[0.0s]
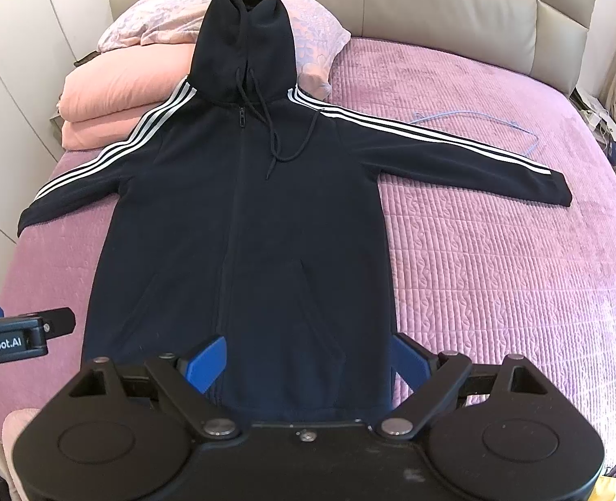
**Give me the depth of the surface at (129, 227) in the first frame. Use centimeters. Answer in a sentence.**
From where the picture was taken, the surface at (129, 227) in the first frame is about 48.2 cm away.

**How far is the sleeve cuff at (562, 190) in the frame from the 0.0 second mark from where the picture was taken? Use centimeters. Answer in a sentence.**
The range from the camera to the sleeve cuff at (562, 190) in the frame from the 0.0 second mark is 47.6 cm.

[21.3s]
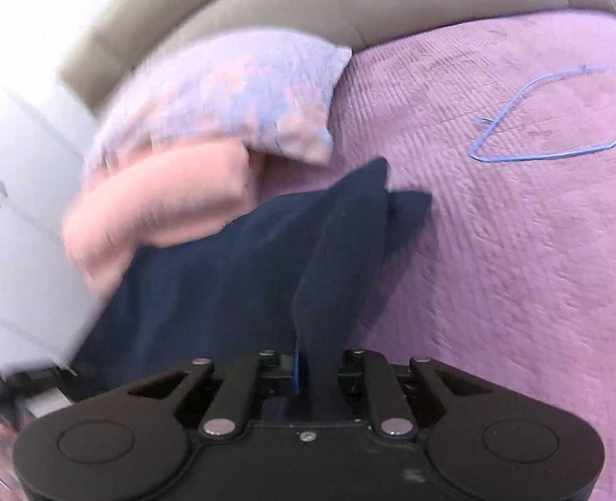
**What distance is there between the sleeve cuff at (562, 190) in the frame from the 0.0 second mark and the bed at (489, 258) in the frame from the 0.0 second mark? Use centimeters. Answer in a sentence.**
The distance from the sleeve cuff at (562, 190) in the frame from the 0.0 second mark to the bed at (489, 258) in the frame from the 0.0 second mark is 29.9 cm.

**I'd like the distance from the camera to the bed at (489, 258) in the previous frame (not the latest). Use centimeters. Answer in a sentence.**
The bed at (489, 258) in the previous frame (not the latest) is at a depth of 43.4 cm.

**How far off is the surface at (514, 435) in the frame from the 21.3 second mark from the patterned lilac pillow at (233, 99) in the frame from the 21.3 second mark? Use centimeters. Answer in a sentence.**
Going straight from the patterned lilac pillow at (233, 99) in the frame from the 21.3 second mark to the surface at (514, 435) in the frame from the 21.3 second mark covers 42.7 cm.

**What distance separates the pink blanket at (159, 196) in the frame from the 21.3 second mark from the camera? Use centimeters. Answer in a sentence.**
The camera sees the pink blanket at (159, 196) in the frame from the 21.3 second mark at a depth of 38.8 cm.

